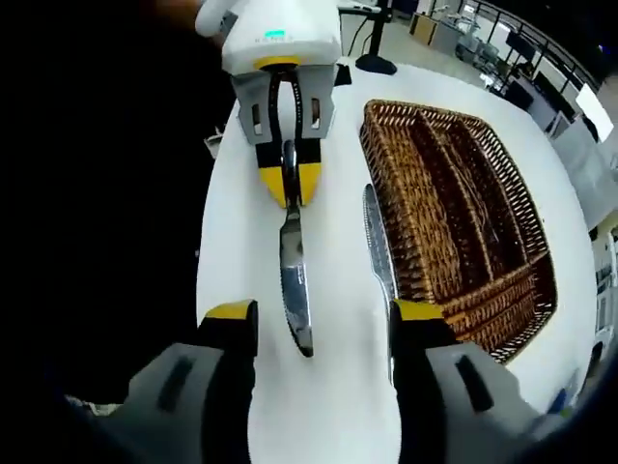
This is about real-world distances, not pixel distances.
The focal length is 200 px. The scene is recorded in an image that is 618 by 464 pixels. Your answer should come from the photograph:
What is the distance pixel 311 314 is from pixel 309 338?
2.4cm

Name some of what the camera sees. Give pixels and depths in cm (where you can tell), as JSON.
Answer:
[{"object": "brown wicker tray", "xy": [463, 213], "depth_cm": 18.5}, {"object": "held knife", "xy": [294, 280]}]

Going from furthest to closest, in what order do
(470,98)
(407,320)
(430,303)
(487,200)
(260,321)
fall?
(470,98) → (487,200) → (260,321) → (430,303) → (407,320)

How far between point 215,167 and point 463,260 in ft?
1.079

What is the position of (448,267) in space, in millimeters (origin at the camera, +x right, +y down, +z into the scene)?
(143, 57, 188)

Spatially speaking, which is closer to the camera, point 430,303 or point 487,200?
point 430,303

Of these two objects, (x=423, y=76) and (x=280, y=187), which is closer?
(x=280, y=187)

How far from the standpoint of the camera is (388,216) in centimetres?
20.5

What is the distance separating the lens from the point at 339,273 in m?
0.192

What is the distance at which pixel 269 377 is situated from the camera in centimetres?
14.3

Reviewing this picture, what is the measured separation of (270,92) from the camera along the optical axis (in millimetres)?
135

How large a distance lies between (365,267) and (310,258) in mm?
55

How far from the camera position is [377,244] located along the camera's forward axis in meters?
0.206

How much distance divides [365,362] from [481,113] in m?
0.599

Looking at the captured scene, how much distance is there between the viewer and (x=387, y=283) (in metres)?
0.188

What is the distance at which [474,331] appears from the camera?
0.153 metres

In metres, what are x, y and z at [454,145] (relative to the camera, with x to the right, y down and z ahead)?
(0.224, -0.116, 0.271)

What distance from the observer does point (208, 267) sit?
0.189 metres
